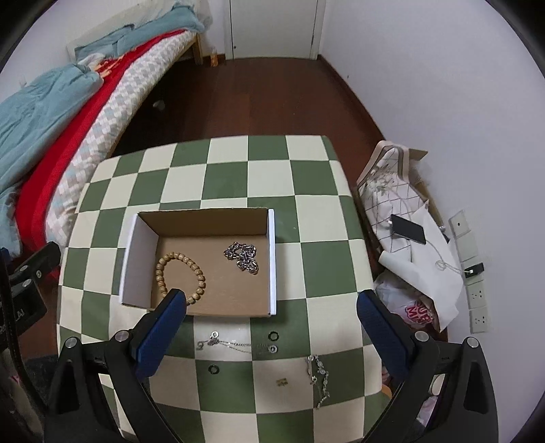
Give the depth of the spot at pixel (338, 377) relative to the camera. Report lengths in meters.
0.220 meters.

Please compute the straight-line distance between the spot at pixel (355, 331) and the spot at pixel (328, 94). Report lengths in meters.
1.563 meters.

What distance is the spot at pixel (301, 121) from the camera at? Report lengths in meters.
1.087 meters.

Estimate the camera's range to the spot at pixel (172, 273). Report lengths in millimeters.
271 millimeters.

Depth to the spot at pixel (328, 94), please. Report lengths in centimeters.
126.4 centimeters.

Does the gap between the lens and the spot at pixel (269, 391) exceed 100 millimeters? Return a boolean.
True

